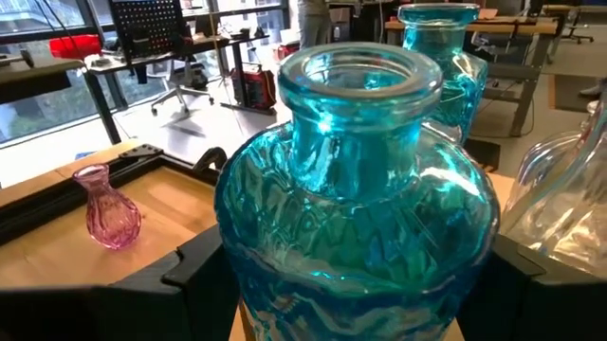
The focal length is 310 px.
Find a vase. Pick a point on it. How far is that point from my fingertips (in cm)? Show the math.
Where the fingertips would meet: pixel (339, 222), depth ≈ 10.9 cm
Vase: pixel (112, 212), depth ≈ 38.3 cm
Ahead = object depth − fingertip depth = 38.3 − 10.9 = 27.4 cm
Right of the fingertips ≈ -25.9 cm
Down from the fingertips ≈ 3.5 cm
Straight-line distance = √(ahead² + right² + down²) = √(27.4² + (-25.9)² + 3.5²) = 37.9 cm
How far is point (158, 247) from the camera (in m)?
0.404
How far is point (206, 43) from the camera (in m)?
2.354
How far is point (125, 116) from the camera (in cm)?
331.7
